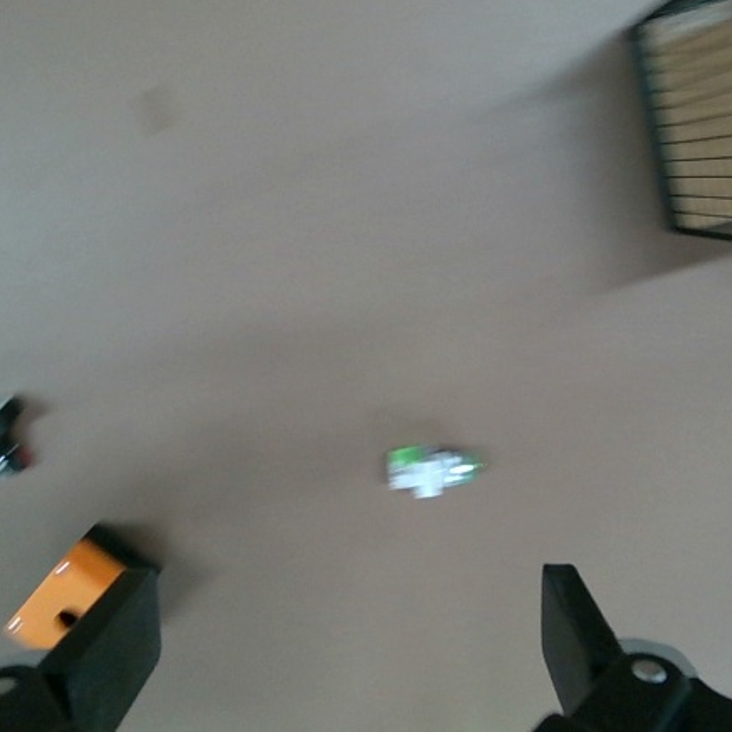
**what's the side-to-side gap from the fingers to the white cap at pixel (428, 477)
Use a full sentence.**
The side offset from the fingertips to the white cap at pixel (428, 477) works out to 3.6 centimeters to the right.

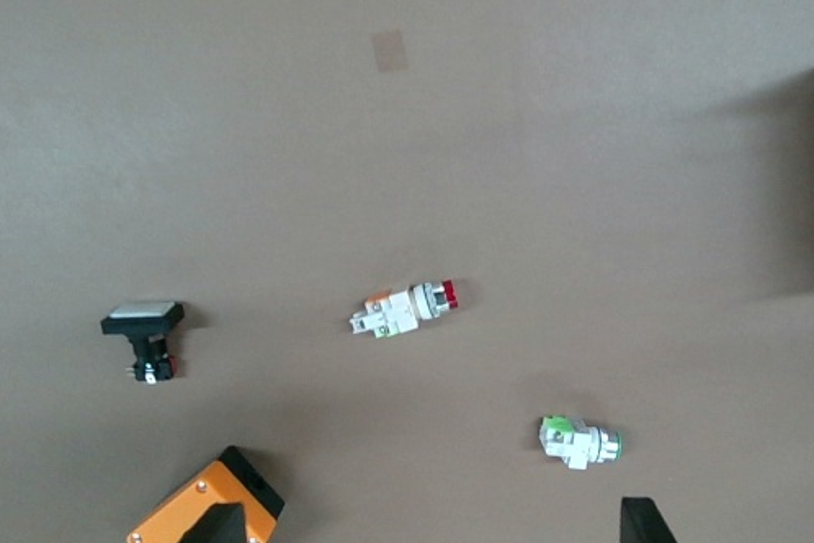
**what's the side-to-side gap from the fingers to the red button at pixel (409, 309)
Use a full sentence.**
The side offset from the fingertips to the red button at pixel (409, 309) works out to 4.2 centimeters to the left.

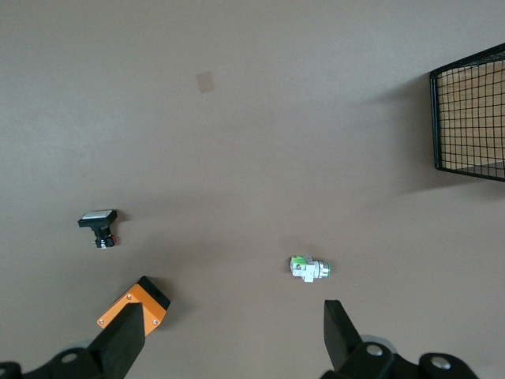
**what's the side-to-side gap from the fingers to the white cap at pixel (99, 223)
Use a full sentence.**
The side offset from the fingertips to the white cap at pixel (99, 223) works out to 23.7 centimeters to the left.

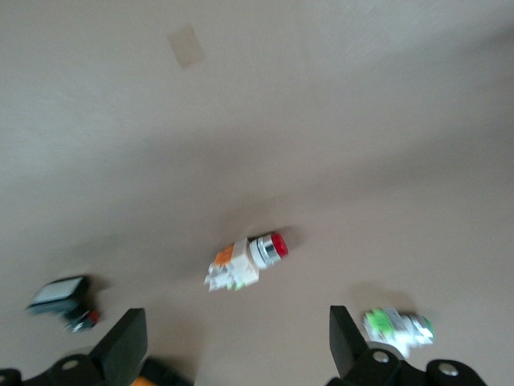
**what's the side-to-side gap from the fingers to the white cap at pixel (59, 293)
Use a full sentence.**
The side offset from the fingertips to the white cap at pixel (59, 293) works out to 19.4 centimeters to the left.

